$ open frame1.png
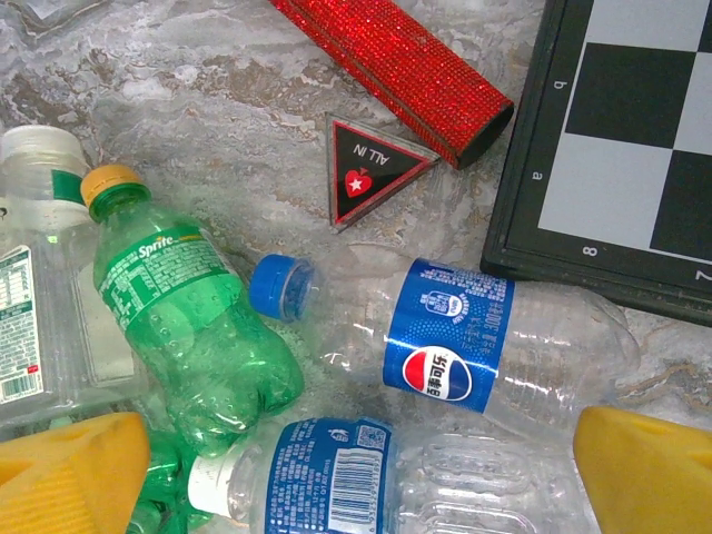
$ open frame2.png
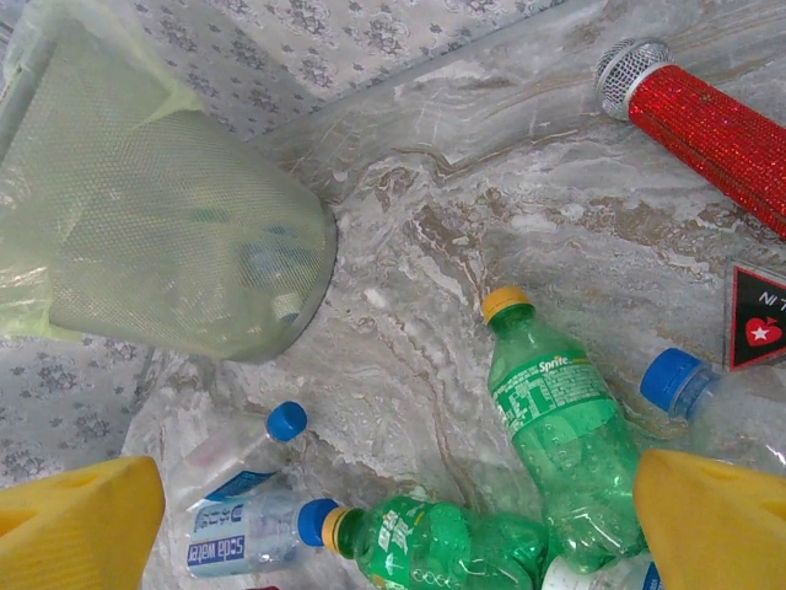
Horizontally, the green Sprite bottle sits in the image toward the right.
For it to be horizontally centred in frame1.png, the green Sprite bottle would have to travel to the right.
